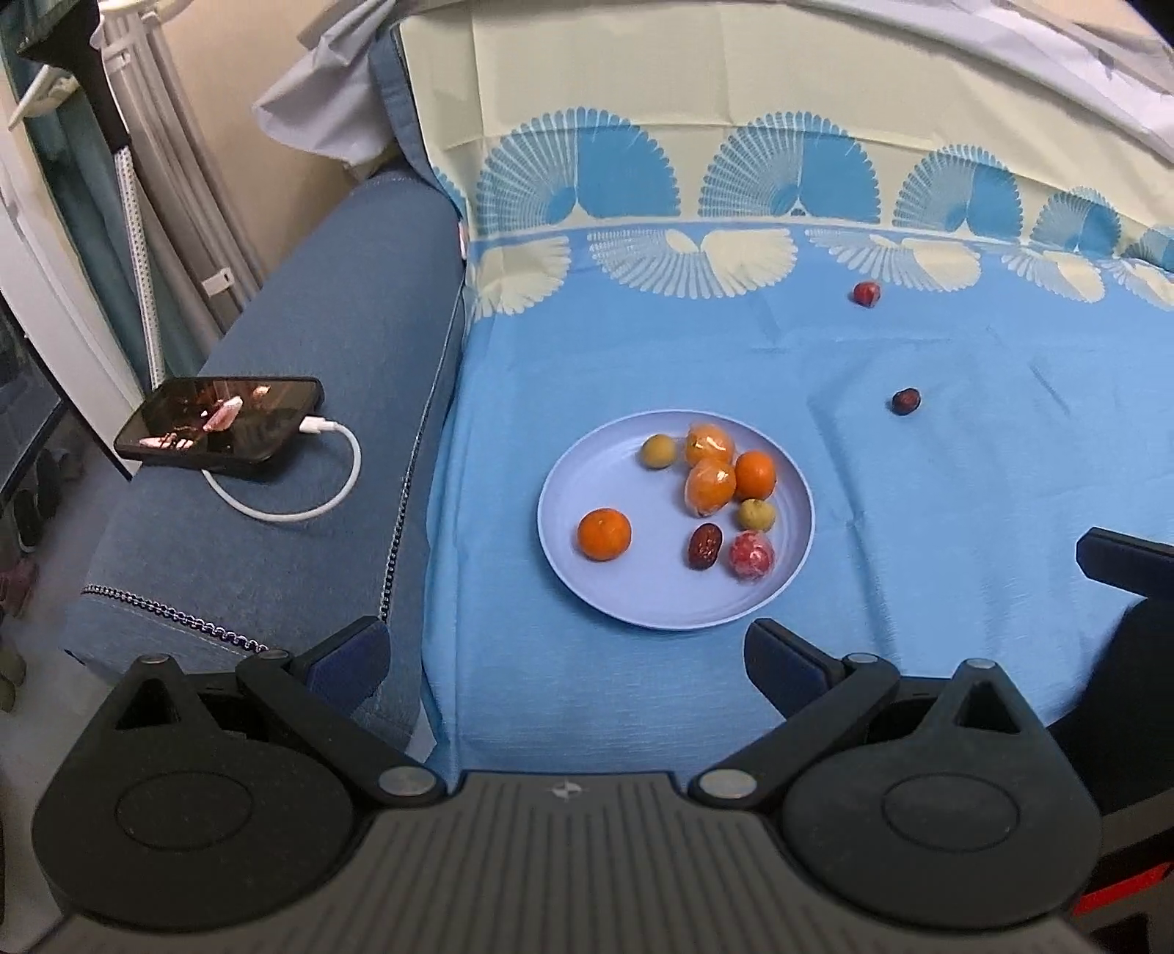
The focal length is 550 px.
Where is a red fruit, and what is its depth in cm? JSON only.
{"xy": [752, 555], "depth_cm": 34.1}
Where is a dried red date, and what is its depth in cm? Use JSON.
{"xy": [706, 538], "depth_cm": 36.3}
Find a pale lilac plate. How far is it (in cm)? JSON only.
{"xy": [650, 588], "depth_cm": 36.3}
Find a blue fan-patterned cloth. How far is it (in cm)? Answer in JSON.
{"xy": [968, 329], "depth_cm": 49.0}
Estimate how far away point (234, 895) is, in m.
0.04
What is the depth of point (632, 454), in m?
0.44
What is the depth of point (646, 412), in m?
0.48
